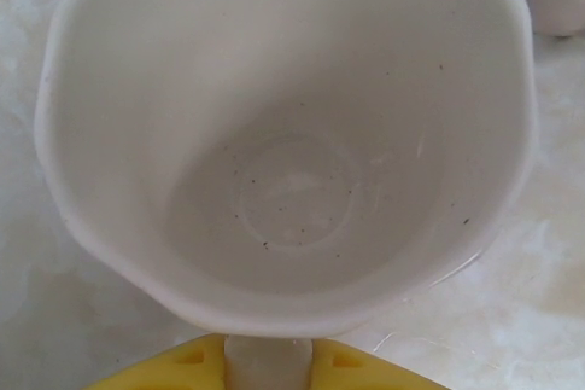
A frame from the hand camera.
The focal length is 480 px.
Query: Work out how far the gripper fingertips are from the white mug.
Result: 0.076 metres
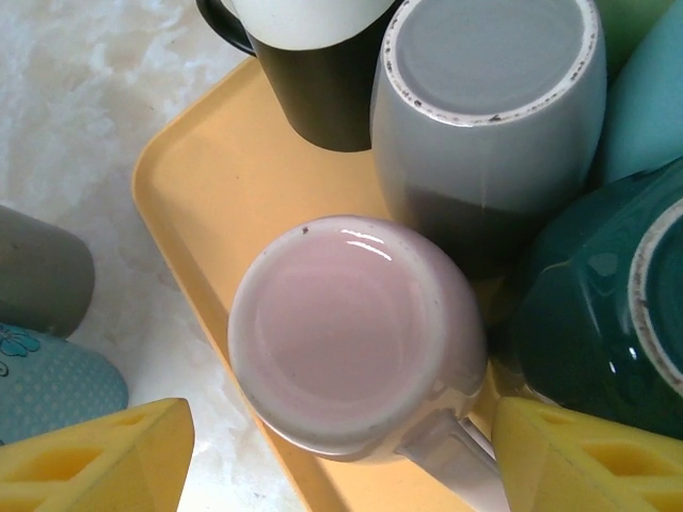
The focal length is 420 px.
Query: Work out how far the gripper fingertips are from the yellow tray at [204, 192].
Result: 0.184 metres
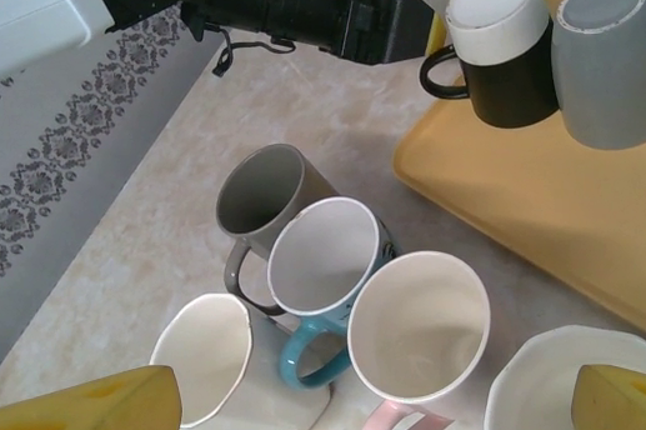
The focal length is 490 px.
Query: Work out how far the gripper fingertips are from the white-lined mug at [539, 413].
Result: 0.150 metres
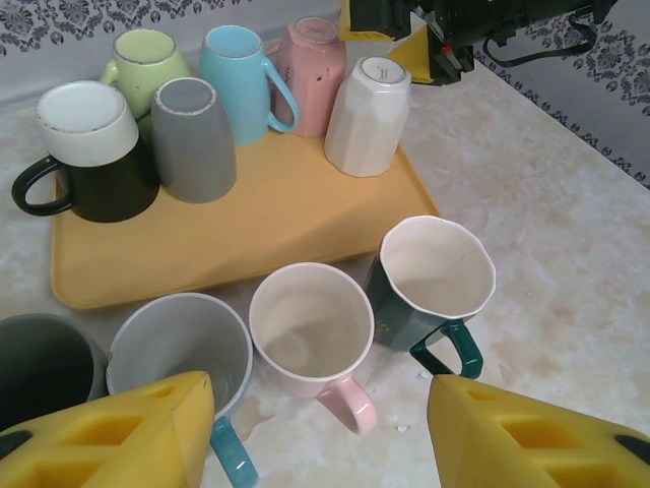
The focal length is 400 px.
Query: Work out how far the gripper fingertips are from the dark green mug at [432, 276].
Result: 0.259 metres
